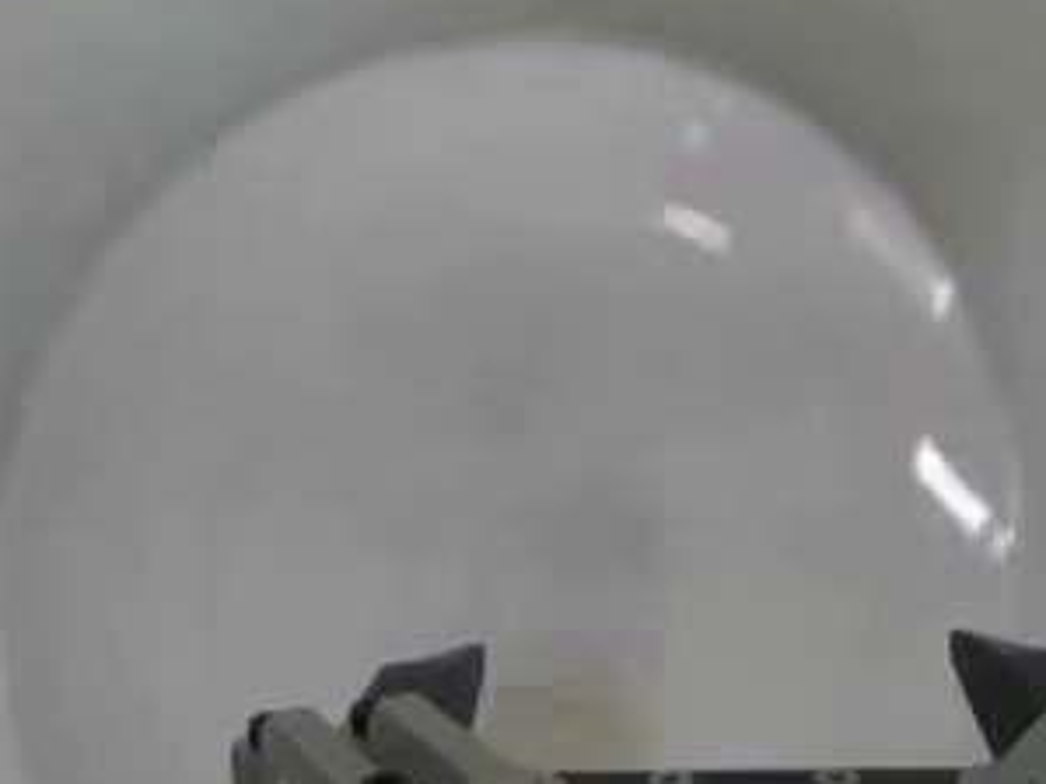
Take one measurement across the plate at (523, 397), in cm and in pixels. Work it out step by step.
True span ≈ 30.0 cm
Edge pixels: (8, 646), (965, 308)
Apparent span = √((965 - 8)² + (646 - 308)²) = 1015 px
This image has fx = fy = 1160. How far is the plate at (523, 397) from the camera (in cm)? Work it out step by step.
Distance = focal length × true span / apparent span = 1160 × 30.0 / 1015 = 34.3 cm
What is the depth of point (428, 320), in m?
0.346
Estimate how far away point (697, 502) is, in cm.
37.8
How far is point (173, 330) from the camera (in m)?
0.318
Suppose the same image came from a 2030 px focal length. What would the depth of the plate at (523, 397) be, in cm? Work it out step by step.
Distance = focal length × true span / apparent span = 2030 × 30.0 / 1015 = 60.0 cm
